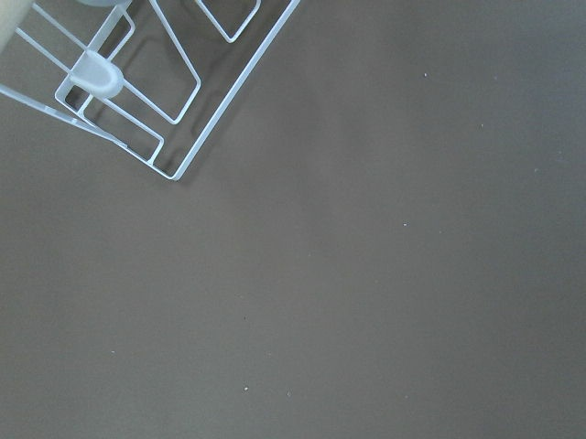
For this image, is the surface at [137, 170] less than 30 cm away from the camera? No.
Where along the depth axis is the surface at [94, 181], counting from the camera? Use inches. 15.2 in.
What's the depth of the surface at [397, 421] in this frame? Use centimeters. 37.5 cm.
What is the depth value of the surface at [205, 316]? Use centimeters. 38.3 cm.
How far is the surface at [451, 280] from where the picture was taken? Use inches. 14.7 in.
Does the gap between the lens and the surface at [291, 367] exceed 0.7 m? No.
